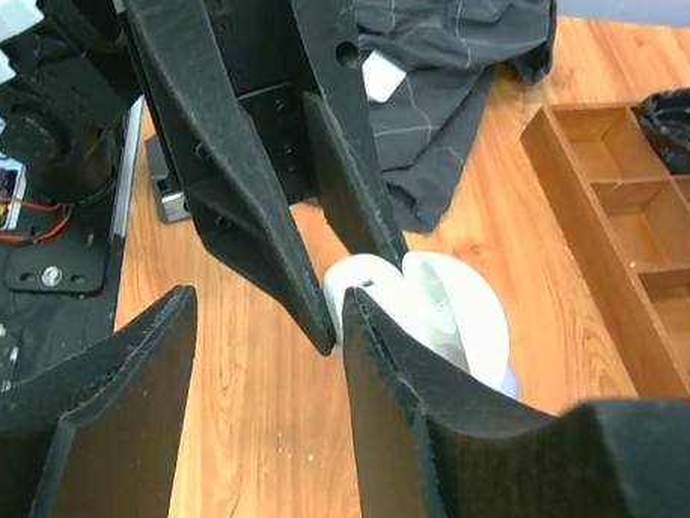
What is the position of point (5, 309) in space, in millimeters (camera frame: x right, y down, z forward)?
(-240, 36, 396)

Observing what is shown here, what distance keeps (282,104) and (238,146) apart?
0.145ft

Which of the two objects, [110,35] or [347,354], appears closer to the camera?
[347,354]

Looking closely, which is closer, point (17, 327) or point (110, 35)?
point (110, 35)

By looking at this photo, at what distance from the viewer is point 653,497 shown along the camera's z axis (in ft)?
0.110

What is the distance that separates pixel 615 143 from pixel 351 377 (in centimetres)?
53.4

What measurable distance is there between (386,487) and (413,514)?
20 millimetres

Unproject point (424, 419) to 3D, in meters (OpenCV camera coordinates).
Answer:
(0.009, 0.019, 0.071)

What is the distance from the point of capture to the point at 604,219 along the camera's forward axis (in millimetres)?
493

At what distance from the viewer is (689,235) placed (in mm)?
520

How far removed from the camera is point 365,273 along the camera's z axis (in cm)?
16.1

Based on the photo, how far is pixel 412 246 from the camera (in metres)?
0.498

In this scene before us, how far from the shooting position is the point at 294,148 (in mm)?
218

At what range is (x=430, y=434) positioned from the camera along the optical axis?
6.5 cm

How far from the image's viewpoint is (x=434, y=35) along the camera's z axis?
54.3 cm

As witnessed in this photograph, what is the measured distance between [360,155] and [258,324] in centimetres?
28.0

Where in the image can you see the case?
[377, 285]

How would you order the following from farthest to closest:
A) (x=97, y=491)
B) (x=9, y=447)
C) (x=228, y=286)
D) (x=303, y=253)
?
(x=228, y=286)
(x=303, y=253)
(x=97, y=491)
(x=9, y=447)
